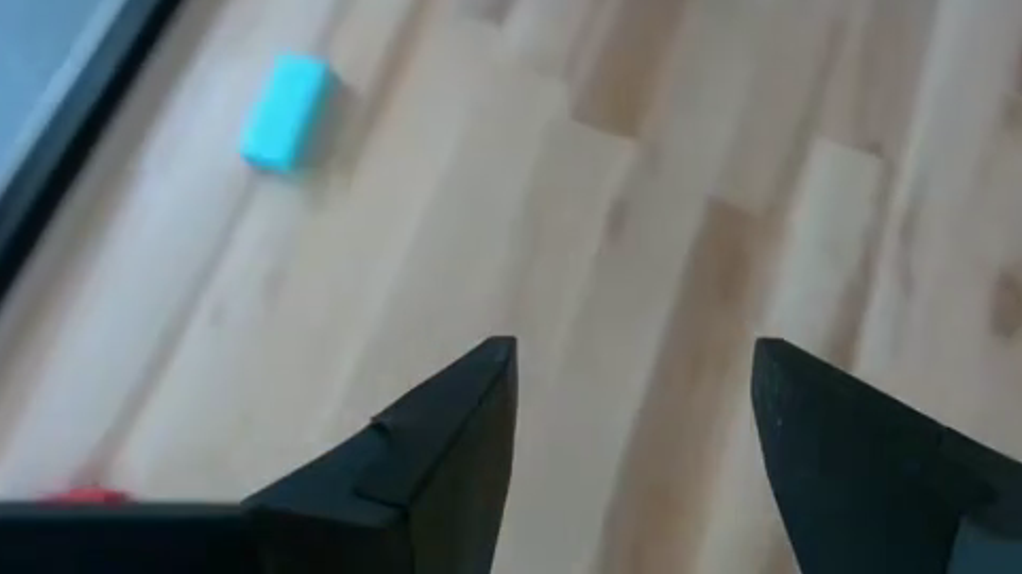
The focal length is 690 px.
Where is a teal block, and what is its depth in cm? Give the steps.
Position in the image: (294, 96)
Endpoints: (264, 169), (310, 57)
Size in the image = sqrt((310 - 264)^2 + (169 - 57)^2) = 121 px
Physical size: about 6.5 cm
Distance from the camera = focal length * physical size / size in the image = 690 * 6.5 / 121 = 37.1 cm
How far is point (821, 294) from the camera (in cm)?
33.3
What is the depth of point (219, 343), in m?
0.337
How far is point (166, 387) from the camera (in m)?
0.331
